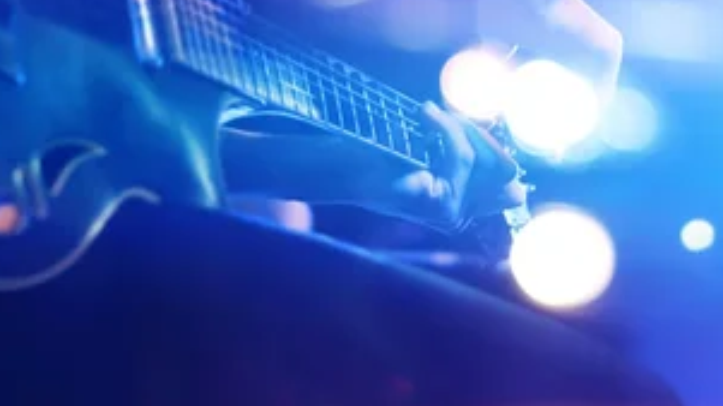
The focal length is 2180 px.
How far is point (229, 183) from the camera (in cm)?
130.0
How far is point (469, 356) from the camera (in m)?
1.359
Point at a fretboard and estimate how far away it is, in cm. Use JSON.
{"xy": [284, 70], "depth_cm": 132.9}
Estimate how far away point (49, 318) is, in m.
1.265
